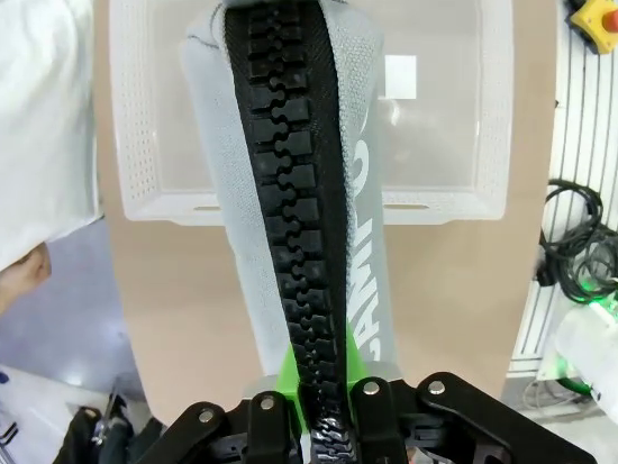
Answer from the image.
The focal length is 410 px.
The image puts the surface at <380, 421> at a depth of 4 in.
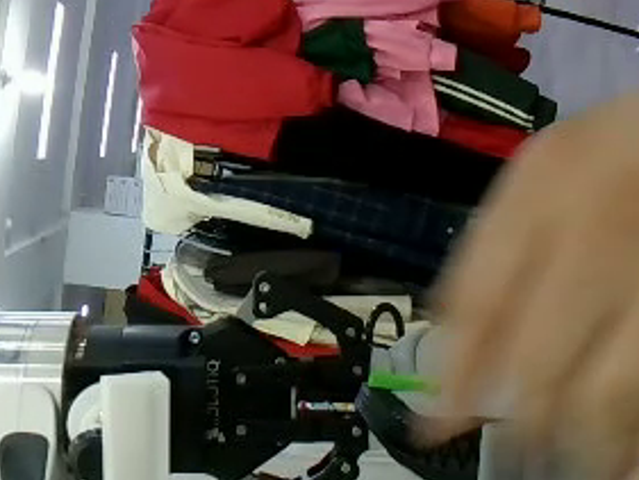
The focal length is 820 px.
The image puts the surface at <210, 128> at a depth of 72 in.
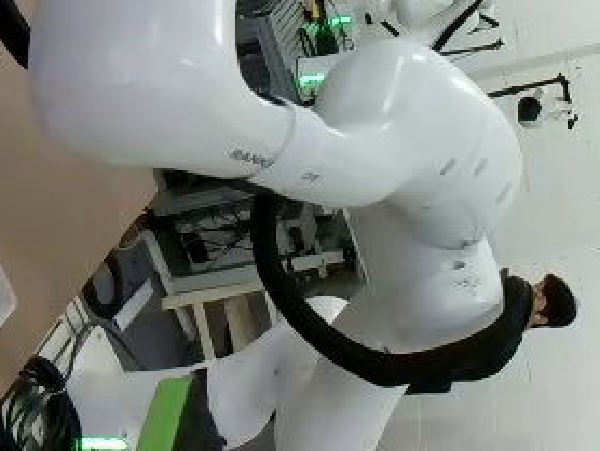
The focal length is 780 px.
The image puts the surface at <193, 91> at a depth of 14 in.
